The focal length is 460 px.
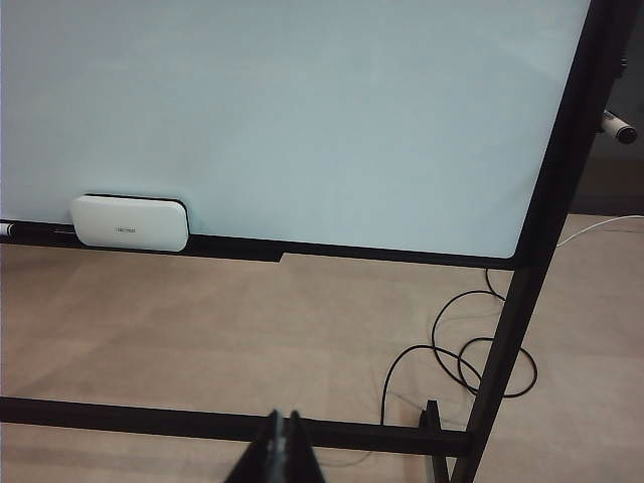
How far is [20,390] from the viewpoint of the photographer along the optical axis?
1.193 meters

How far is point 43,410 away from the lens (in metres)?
0.744

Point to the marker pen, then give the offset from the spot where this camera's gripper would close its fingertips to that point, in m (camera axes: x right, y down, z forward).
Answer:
(619, 127), offset (0.273, -0.139, 0.320)

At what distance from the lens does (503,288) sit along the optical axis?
163.9cm

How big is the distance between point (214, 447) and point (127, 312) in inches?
23.78

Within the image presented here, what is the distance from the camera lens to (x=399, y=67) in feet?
1.464

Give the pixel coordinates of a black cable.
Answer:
(473,352)

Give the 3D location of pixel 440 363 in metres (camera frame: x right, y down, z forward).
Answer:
(0.324, 0.357, 1.321)

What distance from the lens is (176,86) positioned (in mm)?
470

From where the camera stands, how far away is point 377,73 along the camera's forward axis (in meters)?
0.451

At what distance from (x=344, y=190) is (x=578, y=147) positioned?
240 millimetres

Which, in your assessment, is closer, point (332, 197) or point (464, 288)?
point (332, 197)

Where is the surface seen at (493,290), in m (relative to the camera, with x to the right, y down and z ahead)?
(0.587, 0.178, 1.625)

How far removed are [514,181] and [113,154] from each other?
44.4cm

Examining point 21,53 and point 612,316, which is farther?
point 612,316

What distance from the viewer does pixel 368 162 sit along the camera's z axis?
49.8 centimetres

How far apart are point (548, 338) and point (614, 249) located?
728 mm

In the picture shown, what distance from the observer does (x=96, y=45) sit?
45.6 centimetres

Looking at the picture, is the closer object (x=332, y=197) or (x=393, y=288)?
(x=332, y=197)
